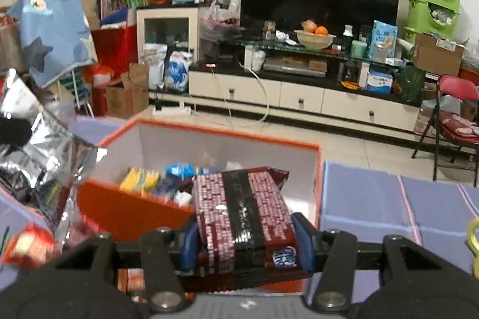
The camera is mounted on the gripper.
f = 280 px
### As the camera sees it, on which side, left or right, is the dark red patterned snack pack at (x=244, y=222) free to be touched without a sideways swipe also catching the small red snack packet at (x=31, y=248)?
Right

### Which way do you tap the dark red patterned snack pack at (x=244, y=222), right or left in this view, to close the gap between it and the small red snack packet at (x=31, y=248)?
Left

